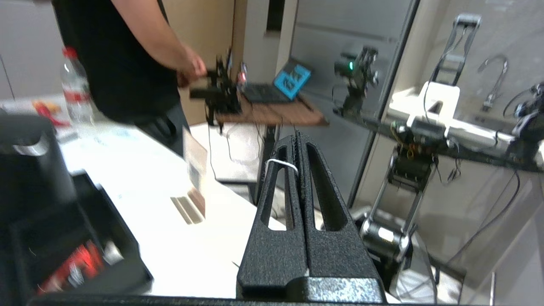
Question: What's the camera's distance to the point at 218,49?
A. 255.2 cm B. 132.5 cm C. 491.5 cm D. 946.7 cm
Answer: A

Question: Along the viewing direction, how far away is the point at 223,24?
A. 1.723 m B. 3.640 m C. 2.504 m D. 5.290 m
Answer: C

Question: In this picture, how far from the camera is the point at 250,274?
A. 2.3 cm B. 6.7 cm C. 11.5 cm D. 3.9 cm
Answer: B

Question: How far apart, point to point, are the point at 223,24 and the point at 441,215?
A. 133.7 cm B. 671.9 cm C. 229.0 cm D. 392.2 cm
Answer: C

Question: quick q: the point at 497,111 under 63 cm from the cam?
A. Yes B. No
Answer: B

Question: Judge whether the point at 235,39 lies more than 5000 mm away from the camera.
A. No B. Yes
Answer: A

